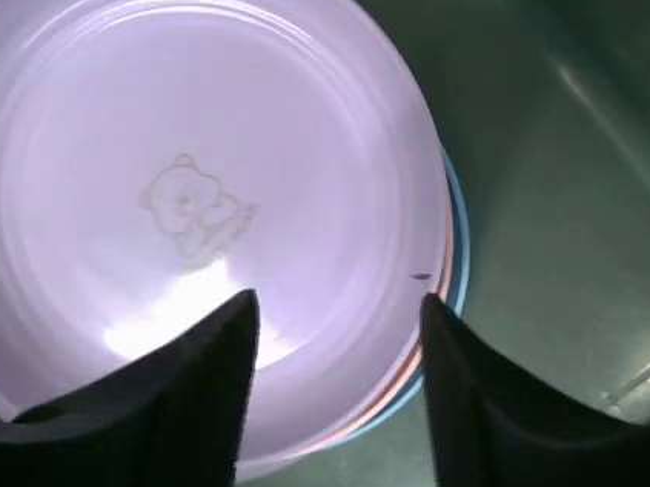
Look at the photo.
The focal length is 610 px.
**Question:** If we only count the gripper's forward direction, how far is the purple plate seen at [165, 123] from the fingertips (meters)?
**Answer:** Looks like 0.108 meters.

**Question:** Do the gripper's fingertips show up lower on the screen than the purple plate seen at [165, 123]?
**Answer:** Yes.

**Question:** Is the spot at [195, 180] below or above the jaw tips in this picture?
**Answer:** In the picture, the spot at [195, 180] is above the jaw tips.

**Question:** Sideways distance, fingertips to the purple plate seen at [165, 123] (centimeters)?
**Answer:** 7.5 centimeters to the left to line up with the purple plate seen at [165, 123].

